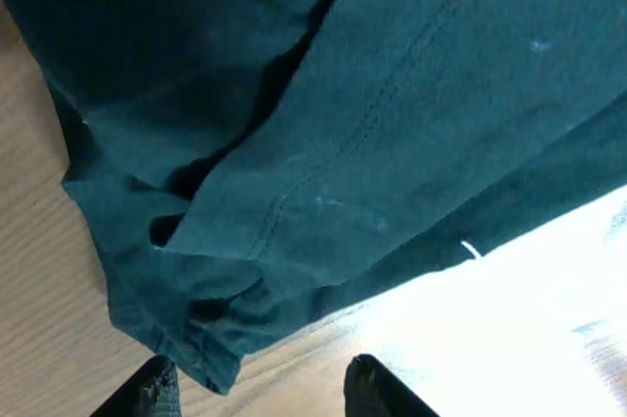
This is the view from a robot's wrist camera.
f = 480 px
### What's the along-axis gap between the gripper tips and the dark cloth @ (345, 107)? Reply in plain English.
Looks like 5.2 cm.

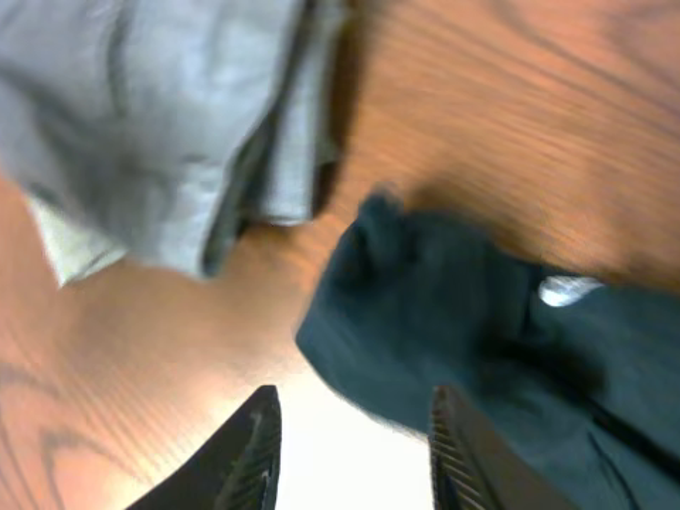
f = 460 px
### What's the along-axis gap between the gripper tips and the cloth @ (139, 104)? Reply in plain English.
Looks like 22.4 cm.

